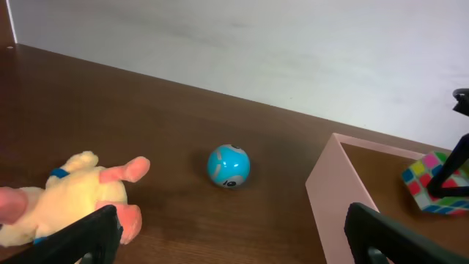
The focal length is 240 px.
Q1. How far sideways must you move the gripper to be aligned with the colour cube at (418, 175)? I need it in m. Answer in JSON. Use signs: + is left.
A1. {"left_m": -0.242}

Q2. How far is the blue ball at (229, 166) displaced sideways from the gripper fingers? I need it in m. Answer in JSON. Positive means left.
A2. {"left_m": 0.008}

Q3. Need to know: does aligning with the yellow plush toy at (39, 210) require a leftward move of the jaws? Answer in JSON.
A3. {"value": true}

